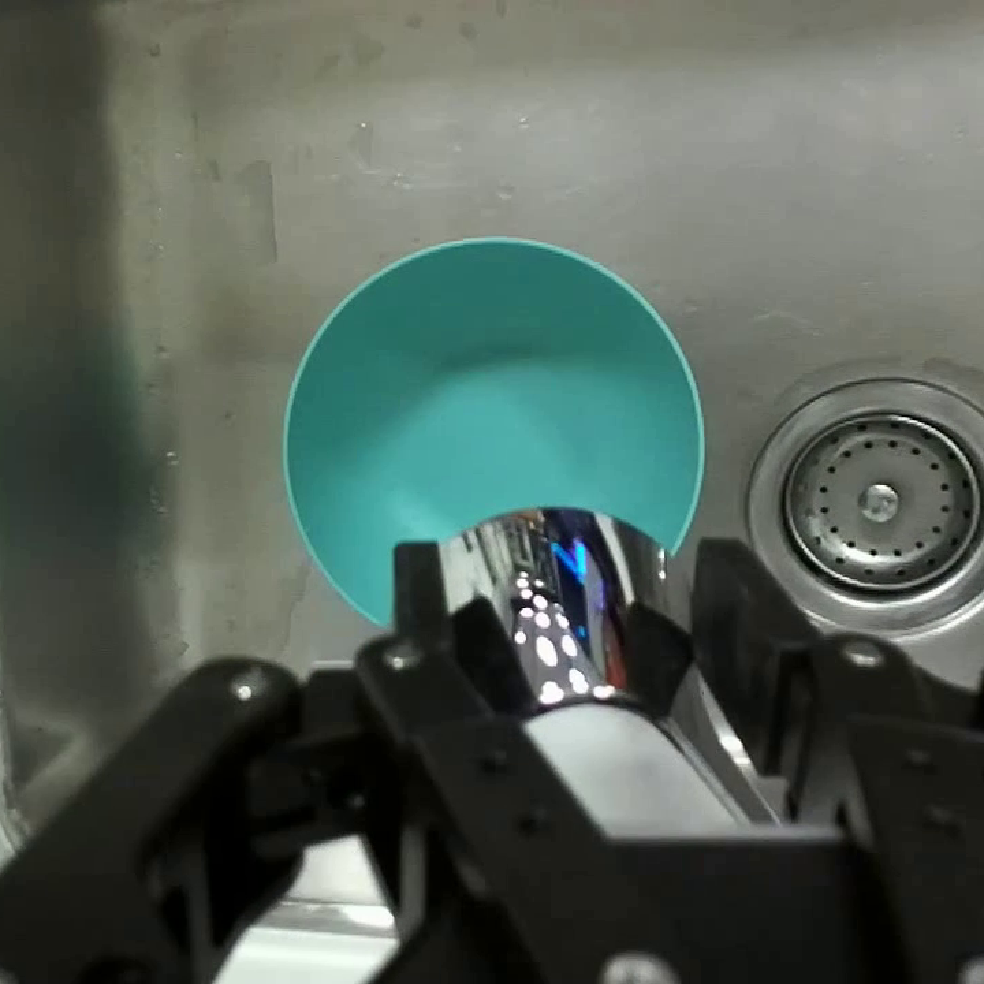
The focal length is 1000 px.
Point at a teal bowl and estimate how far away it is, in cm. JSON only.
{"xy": [494, 391], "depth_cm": 45.8}
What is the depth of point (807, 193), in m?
0.430
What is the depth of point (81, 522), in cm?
45.2
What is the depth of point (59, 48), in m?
0.440
